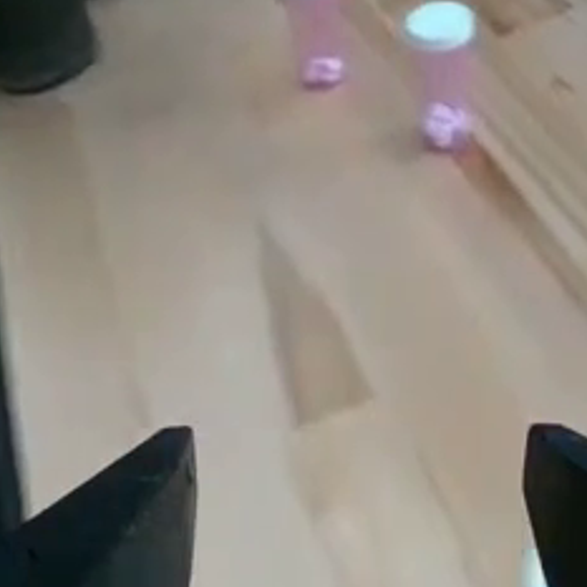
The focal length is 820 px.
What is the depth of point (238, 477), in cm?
29.2
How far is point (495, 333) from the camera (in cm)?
30.9
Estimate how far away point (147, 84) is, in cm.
45.5
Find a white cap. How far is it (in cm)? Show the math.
Position in the image: (439, 26)
Opposite edges: (404, 26), (474, 26)
Apparent size = 474 - 404 = 70 px
Actual size ≈ 2.8 cm
Depth = focal length · actual size / apparent size = 820 · 2.8 / 70 = 32.8 cm
